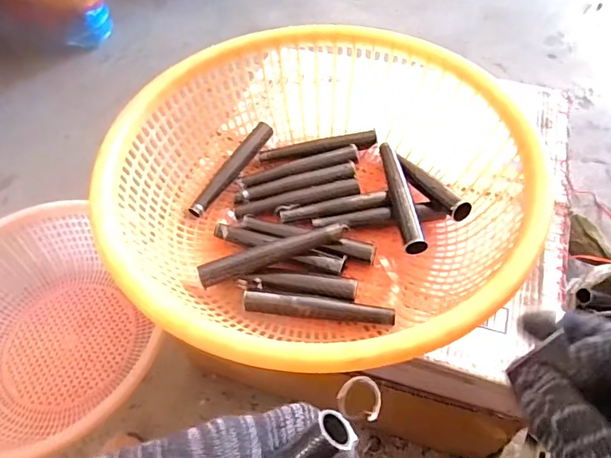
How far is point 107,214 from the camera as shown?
390mm

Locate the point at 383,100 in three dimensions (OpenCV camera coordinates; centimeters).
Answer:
(9.6, -15.8, 56.4)

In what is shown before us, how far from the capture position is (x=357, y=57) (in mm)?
550

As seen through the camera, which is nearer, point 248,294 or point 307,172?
point 248,294

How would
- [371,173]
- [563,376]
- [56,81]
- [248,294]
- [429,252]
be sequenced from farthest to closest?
[56,81] > [371,173] > [429,252] > [248,294] > [563,376]

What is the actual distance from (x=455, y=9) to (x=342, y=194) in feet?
3.013

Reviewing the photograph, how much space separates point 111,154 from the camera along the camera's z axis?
436mm

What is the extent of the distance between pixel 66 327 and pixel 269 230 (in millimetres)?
497

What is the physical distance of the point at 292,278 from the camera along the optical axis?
461 millimetres

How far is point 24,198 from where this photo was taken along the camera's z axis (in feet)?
3.283

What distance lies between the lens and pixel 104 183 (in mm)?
412

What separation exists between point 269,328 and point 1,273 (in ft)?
1.965

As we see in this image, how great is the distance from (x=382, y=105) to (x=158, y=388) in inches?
21.48

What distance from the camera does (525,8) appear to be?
1187 mm

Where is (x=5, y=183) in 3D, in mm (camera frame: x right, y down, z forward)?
(-659, -100, 1004)

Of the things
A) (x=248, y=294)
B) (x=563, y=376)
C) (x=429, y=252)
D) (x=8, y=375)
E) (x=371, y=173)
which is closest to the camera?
(x=563, y=376)

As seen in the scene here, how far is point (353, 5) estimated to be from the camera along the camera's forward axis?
1.292 meters

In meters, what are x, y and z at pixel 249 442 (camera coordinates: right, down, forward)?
(-0.027, 0.103, 0.221)

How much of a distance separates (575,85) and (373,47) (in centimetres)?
75.9

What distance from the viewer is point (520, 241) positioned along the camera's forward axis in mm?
356

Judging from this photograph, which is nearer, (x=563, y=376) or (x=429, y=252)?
(x=563, y=376)

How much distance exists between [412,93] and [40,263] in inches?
27.63
